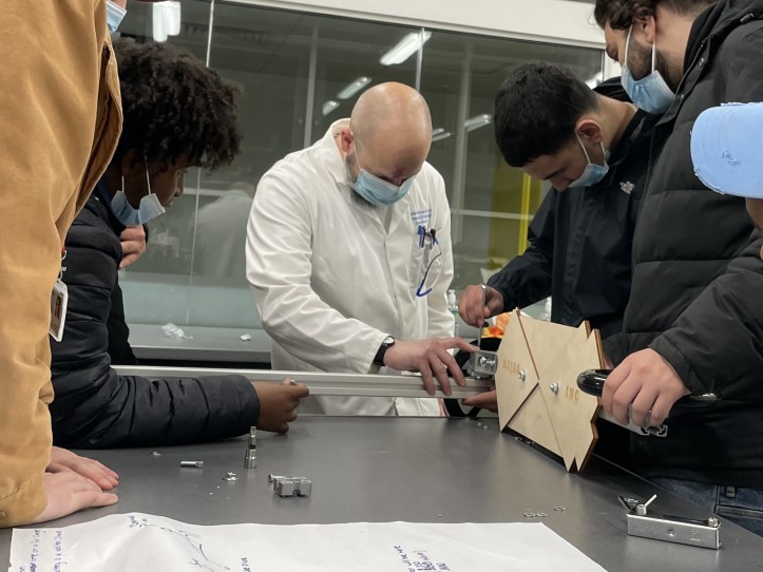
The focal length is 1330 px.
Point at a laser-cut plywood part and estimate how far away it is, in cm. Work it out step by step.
Position in the image: (549, 386)
Opposite edges: (532, 318), (569, 471)
Apparent size = √((569 − 532)² + (471 − 318)²) = 157 px
True size ≈ 21.0 cm
Distance = focal length × true size / apparent size = 1330 × 21.0 / 157 = 177.9 cm
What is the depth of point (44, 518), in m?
1.305
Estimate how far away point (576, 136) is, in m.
2.103
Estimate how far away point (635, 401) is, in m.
1.506
